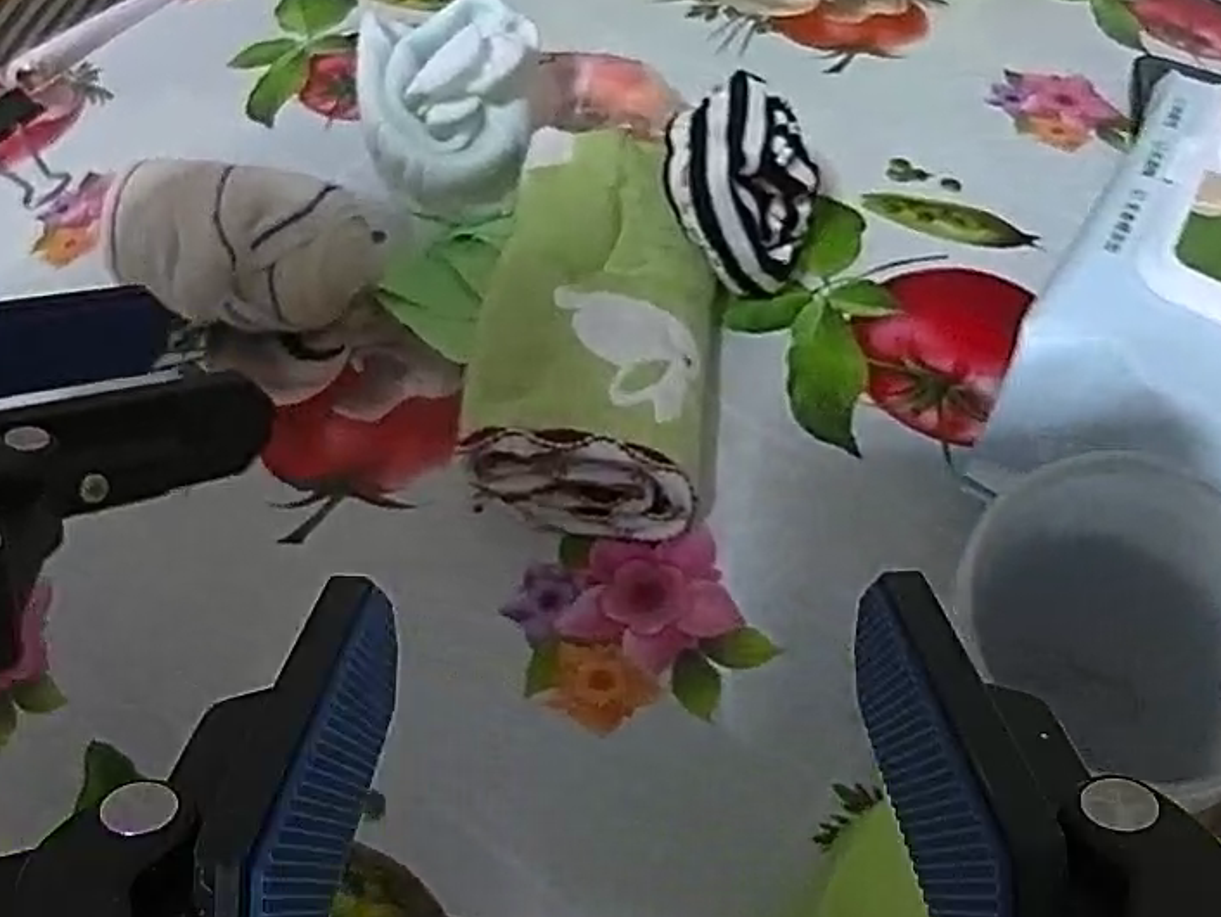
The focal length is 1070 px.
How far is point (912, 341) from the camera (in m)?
0.287
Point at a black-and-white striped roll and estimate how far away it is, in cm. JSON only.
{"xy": [741, 166], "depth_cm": 25.8}
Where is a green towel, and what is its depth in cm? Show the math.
Location: (597, 329)
Endpoints: (478, 320), (712, 346)
Size in the image = sqrt((712 - 478)**2 + (346 - 320)**2) = 235 px
Physical size ~ 5.8 cm
Depth = focal length * physical size / size in the image = 1070 * 5.8 / 235 = 26.4 cm
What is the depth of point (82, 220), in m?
0.348
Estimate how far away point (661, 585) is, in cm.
24.0
